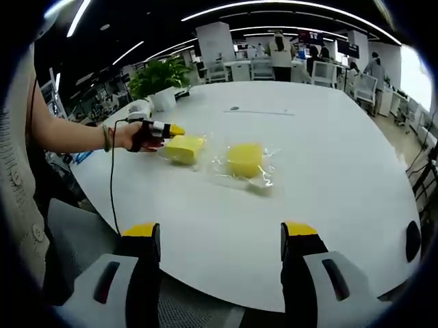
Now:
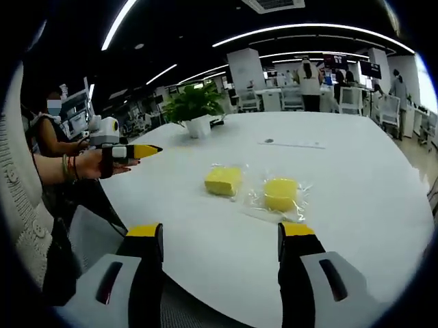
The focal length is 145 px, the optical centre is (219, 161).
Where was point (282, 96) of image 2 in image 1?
[252, 68]
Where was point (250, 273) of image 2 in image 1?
[219, 244]
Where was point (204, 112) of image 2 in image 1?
[168, 84]
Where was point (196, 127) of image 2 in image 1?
[160, 100]
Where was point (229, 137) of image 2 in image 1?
[194, 107]
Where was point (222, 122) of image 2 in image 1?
[187, 94]
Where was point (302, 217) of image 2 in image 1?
[269, 183]
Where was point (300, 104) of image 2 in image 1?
[271, 76]
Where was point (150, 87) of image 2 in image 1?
[117, 67]
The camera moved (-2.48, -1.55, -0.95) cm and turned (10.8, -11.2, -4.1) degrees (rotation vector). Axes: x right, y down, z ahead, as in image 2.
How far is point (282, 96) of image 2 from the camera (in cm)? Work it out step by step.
Match in image 1: (252, 68)
Lens distortion: too large to triangulate
Estimated depth ≈ 270.0 cm
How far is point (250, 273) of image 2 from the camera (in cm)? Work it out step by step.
Match in image 1: (219, 244)
Lens distortion: too large to triangulate
Estimated depth ≈ 18.6 cm
